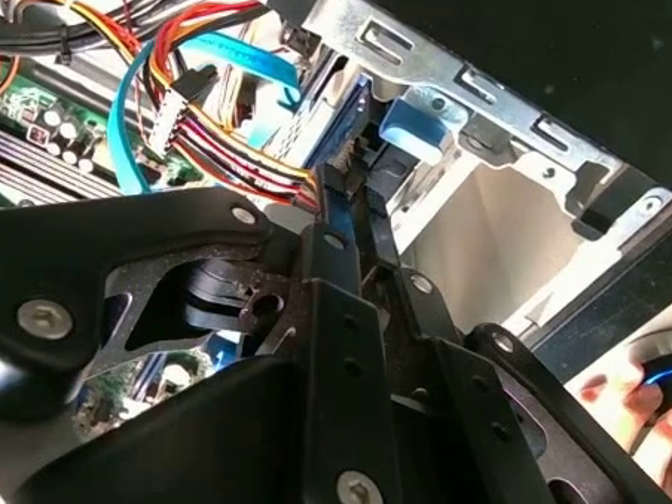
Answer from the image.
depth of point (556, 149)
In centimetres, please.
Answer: I'd say 14.2 centimetres.
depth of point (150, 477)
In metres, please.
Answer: It's roughly 0.063 metres from the lens.
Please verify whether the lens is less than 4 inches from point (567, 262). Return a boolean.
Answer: False
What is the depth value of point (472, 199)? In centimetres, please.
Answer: Somewhere near 28.8 centimetres.
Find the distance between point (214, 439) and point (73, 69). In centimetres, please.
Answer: ~28.4 centimetres
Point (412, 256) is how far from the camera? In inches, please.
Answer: I'd estimate 12.7 inches.
